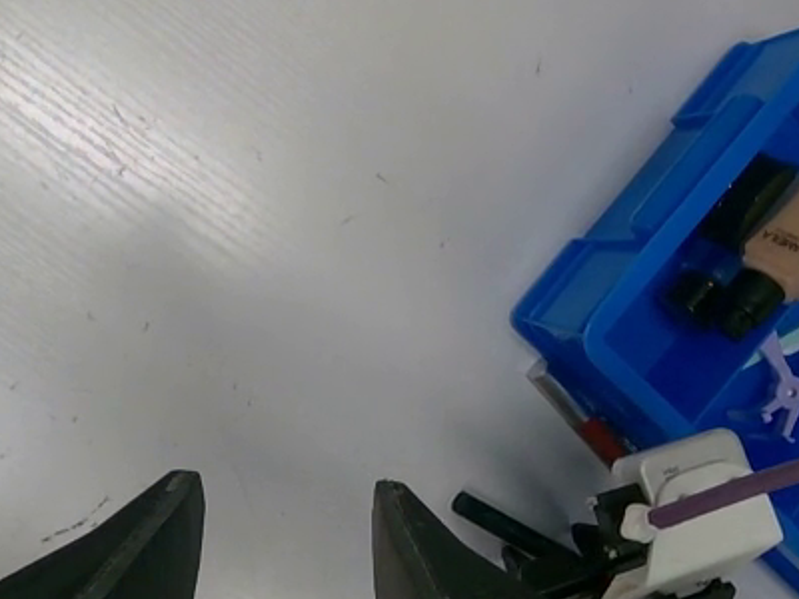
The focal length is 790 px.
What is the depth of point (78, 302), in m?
0.369
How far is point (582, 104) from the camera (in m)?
0.395
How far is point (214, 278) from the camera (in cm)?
37.9
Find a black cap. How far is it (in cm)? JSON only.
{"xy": [756, 296], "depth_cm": 36.1}
